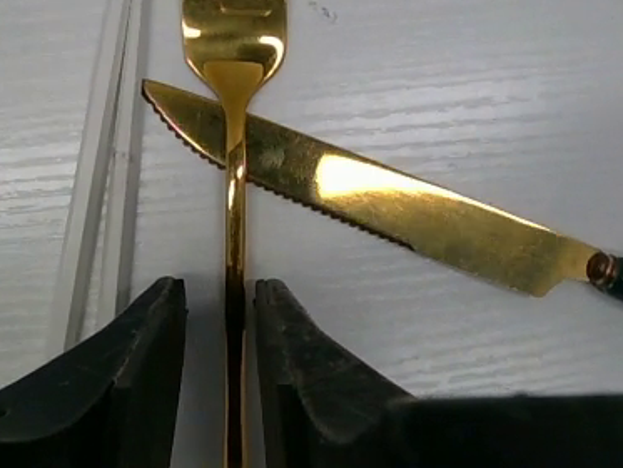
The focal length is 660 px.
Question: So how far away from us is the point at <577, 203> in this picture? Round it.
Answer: The camera is 0.16 m from the point at <577, 203>.

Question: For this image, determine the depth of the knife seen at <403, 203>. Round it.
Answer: Estimated at 0.15 m.

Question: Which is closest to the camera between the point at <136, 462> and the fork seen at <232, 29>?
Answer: The nearer one is the point at <136, 462>.

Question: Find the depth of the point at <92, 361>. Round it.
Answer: 0.09 m.

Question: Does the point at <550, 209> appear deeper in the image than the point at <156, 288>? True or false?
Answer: true

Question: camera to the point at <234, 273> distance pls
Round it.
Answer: Around 0.15 m.

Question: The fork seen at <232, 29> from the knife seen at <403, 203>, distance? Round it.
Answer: They're about 0.05 m apart.

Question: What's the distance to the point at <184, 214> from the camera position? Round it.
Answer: Close to 0.15 m.

